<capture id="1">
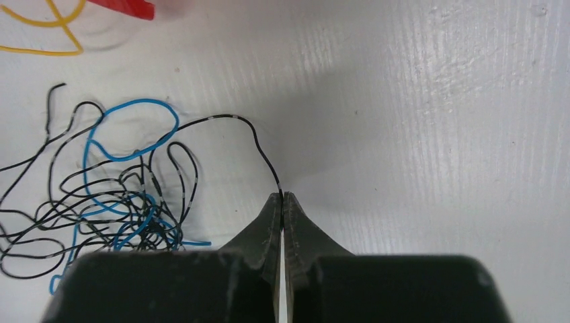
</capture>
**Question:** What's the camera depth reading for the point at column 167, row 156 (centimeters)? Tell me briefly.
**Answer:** 17.0 centimetres, roughly.

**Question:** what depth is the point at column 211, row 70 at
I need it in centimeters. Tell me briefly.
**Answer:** 14.6 centimetres from the camera.

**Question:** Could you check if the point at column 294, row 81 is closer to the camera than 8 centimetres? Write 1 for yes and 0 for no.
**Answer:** 0

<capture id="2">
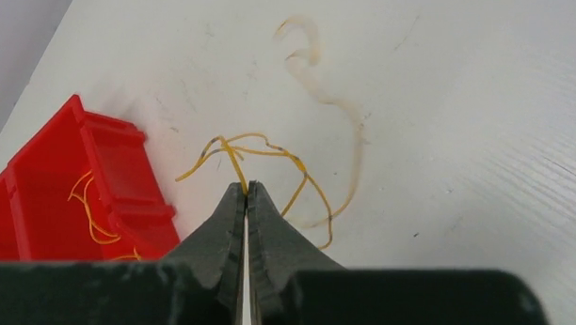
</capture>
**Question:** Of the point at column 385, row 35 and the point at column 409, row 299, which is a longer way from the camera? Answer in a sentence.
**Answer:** The more distant is the point at column 385, row 35.

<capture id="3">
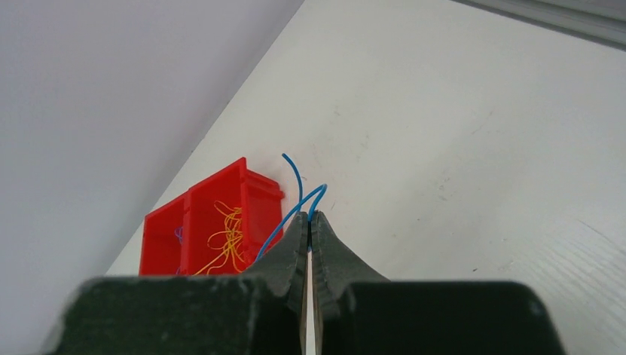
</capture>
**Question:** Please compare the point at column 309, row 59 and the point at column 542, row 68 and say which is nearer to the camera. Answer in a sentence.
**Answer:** The point at column 542, row 68 is closest.

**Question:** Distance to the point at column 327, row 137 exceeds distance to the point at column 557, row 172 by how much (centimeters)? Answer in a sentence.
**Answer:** The point at column 327, row 137 is farther by 18.0 centimetres.

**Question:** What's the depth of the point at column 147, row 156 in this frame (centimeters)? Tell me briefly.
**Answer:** Roughly 65.3 centimetres.

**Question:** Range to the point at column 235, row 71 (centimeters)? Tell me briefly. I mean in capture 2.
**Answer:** Roughly 37.4 centimetres from the viewpoint.

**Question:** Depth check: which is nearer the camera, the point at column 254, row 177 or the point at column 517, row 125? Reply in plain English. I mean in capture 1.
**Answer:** The point at column 517, row 125, by the look of it.

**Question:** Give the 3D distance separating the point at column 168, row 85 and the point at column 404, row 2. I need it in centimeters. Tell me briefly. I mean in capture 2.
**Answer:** Somewhere around 24.0 centimetres.

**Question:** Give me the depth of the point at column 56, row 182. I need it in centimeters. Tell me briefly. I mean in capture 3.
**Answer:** 59.8 centimetres.

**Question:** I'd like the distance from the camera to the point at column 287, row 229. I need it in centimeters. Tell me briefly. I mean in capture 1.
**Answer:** Close to 9.4 centimetres.

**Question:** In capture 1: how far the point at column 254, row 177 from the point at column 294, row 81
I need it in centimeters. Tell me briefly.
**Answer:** Looks like 5.7 centimetres.

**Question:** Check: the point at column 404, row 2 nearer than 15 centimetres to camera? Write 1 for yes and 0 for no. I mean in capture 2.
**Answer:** 0

